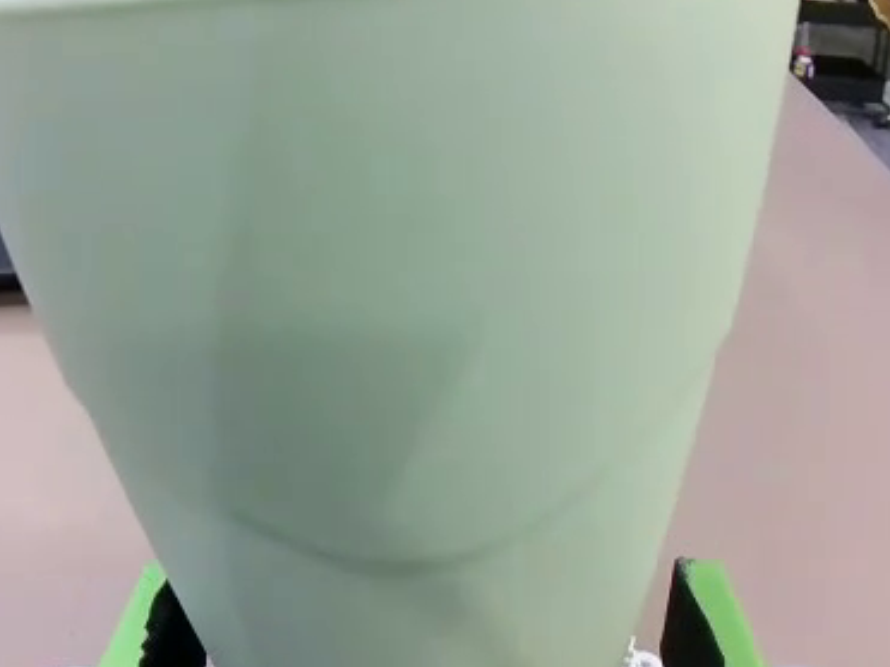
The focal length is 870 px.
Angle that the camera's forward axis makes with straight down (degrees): 55
